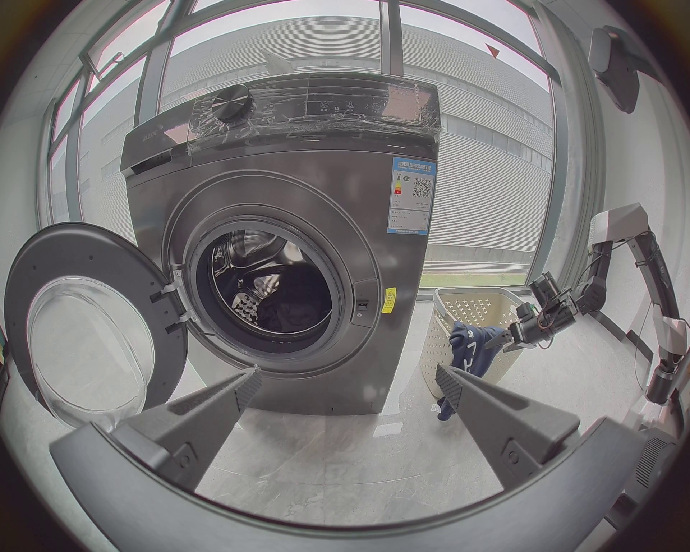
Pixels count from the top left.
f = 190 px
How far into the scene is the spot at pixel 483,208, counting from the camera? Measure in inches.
39.3 inches
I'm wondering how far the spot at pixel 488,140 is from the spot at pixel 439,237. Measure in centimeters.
71.4 centimeters
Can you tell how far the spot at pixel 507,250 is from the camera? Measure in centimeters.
113.5 centimeters
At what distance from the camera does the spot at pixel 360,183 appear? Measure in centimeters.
24.2 centimeters
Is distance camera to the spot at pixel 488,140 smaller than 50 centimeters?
No
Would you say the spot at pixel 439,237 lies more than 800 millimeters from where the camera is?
Yes
